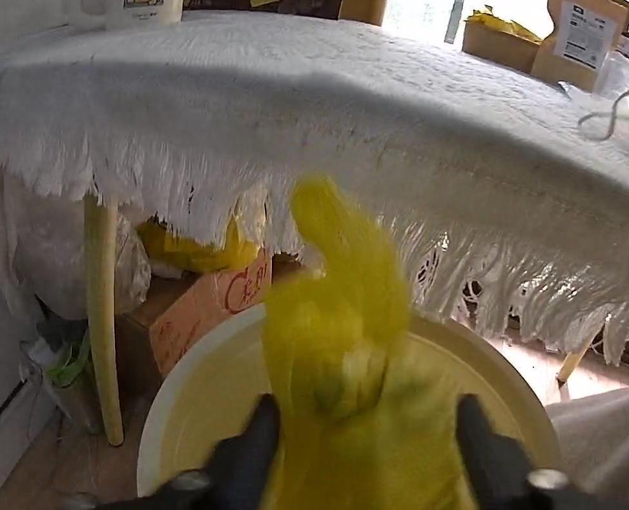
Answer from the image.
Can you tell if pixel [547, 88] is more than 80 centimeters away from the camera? no
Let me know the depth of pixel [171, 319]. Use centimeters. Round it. approx. 64 centimeters
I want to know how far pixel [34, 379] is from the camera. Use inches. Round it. approx. 24 inches
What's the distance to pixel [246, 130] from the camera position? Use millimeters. approx. 213 millimeters
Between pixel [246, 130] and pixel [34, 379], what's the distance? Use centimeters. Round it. approx. 73 centimeters
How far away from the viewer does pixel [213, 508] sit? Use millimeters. approx. 66 millimeters
